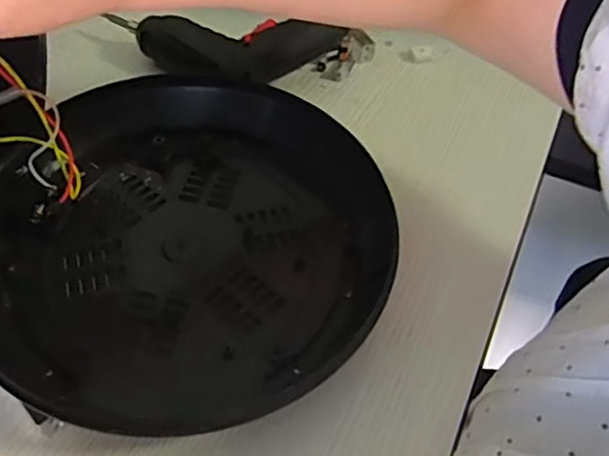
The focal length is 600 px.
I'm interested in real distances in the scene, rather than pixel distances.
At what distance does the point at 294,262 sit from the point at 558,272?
1.658 ft

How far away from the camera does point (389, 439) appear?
1.062 feet

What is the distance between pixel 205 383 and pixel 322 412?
0.067 metres

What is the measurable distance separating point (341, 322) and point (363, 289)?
0.080 ft

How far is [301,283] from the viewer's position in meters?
0.372

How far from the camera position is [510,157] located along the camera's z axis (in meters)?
0.458

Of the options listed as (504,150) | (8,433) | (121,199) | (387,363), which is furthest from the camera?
(504,150)

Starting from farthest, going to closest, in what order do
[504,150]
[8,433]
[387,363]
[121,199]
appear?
1. [504,150]
2. [121,199]
3. [387,363]
4. [8,433]

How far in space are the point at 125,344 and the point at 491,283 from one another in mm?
228

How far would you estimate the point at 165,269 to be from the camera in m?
0.364

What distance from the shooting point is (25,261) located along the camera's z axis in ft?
1.191

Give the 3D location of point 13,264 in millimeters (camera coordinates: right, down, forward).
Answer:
(-178, 23, 359)

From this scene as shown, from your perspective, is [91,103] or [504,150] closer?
[91,103]

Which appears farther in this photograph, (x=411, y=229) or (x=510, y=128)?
(x=510, y=128)

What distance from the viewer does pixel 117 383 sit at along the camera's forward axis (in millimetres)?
319

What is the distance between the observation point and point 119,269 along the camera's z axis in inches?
14.38

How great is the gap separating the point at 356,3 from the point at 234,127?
6.10 inches

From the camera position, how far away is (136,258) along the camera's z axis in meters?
0.370

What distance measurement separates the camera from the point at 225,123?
0.440 meters

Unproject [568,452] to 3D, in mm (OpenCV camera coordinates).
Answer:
(111, 95, 259)

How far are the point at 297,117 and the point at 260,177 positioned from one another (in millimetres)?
54

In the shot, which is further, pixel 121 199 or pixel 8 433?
pixel 121 199

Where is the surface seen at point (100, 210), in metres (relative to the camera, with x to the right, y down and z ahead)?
(-0.136, -0.012, 0.394)
